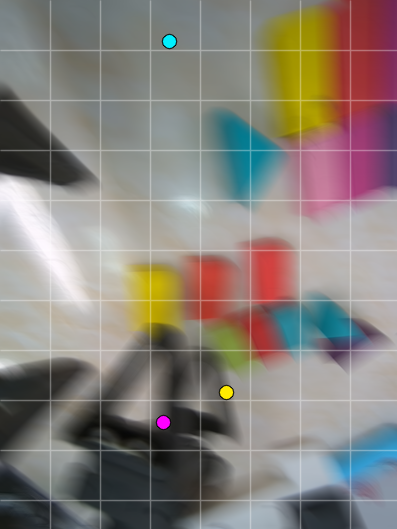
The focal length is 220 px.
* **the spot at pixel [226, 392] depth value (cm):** 27.3
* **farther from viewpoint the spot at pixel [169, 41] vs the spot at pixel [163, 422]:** spot at pixel [169, 41]
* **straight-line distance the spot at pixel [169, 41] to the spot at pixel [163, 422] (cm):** 21.5
